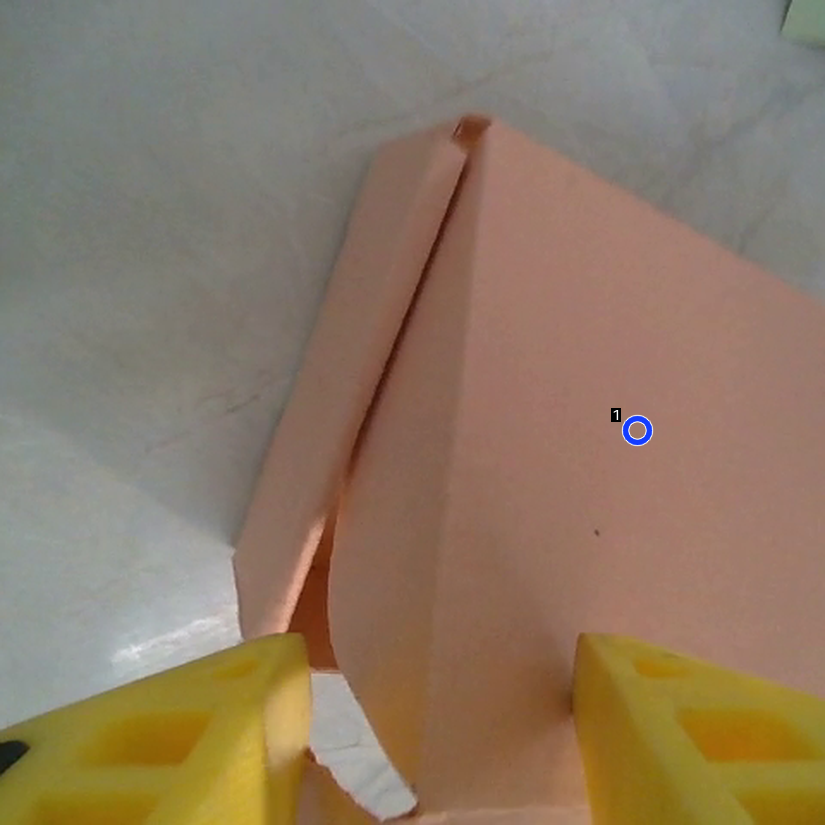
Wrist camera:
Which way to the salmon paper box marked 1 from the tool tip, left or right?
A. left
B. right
B.
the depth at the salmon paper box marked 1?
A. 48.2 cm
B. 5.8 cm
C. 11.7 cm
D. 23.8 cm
C.
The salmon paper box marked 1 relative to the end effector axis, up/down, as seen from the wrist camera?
up: 1.8 cm
